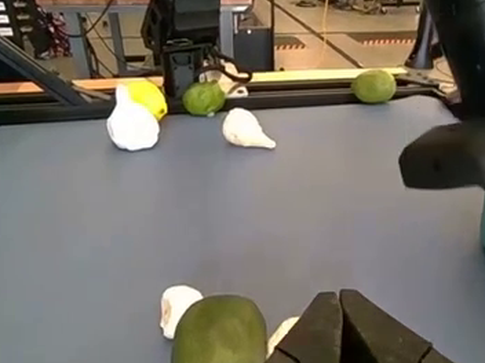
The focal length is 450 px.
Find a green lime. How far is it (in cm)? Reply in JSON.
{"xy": [375, 81], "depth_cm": 61.5}
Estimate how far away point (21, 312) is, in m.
0.300
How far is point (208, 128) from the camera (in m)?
0.563
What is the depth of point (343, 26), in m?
4.590
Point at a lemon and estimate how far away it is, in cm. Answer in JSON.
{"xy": [145, 94], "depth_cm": 54.4}
